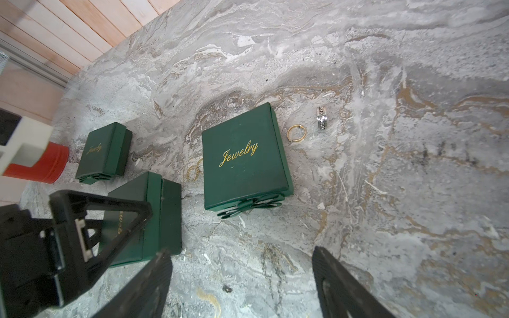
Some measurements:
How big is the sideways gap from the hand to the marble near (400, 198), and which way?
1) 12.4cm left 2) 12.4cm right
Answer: 2)
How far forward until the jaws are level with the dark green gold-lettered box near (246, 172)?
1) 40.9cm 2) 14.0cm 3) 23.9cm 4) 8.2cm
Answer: 4)
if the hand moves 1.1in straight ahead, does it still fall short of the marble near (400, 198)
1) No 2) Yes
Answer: 2)
